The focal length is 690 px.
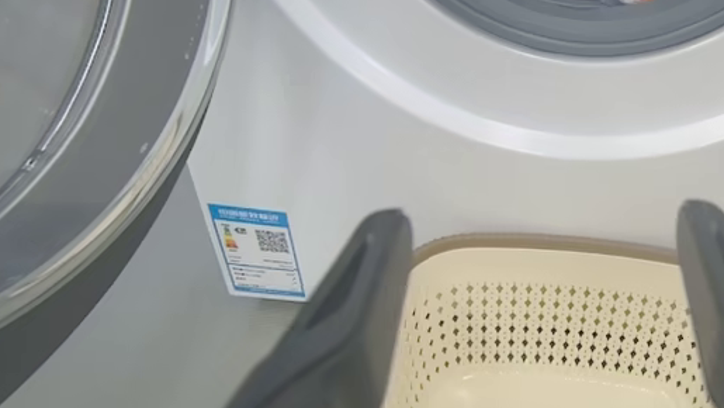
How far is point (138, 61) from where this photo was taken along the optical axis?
0.324 meters

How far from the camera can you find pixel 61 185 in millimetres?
306

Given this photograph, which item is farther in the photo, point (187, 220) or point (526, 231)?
point (187, 220)

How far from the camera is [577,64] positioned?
444 mm

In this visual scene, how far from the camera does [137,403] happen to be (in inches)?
25.41

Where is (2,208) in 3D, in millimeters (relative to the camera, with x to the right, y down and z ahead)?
(-135, 0, 314)

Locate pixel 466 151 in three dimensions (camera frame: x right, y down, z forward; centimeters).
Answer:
(7.3, -3.6, 49.7)

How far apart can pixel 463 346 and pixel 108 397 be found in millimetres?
287

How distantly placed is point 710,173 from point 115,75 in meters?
0.369

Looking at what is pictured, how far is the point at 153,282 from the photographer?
2.441ft

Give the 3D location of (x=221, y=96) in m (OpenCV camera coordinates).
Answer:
(-0.095, -0.076, 0.520)

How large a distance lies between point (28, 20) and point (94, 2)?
2.7 cm

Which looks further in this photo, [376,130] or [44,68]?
[376,130]

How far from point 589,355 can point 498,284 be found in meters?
0.105

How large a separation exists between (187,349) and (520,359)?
0.288 meters

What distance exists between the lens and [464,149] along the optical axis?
0.498 m

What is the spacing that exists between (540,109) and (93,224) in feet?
0.984

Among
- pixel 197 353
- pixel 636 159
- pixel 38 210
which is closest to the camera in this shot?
pixel 38 210

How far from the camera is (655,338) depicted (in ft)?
1.794

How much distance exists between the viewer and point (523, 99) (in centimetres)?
47.3

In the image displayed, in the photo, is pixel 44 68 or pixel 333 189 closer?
pixel 44 68

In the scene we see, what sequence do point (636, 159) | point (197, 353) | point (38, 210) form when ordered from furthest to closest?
point (197, 353), point (636, 159), point (38, 210)

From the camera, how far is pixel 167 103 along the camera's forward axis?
29.9 centimetres
